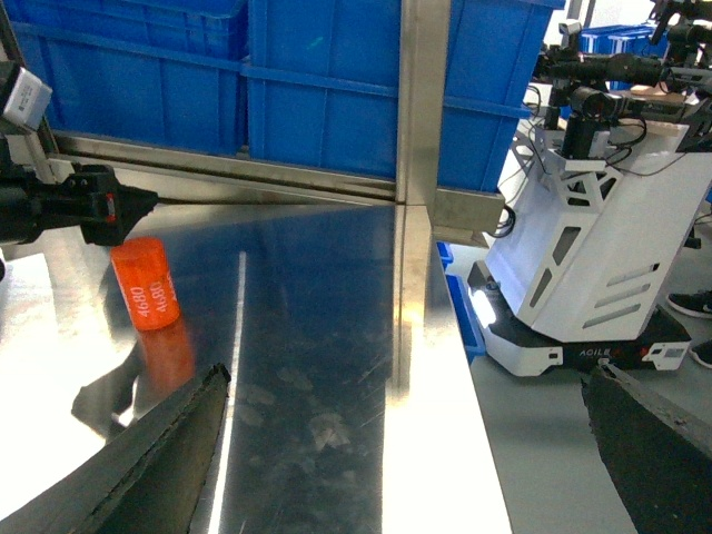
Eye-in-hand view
Measured along its longest side, the capacitor is about 95 mm.
The camera is separated from the capacitor by 428 mm.
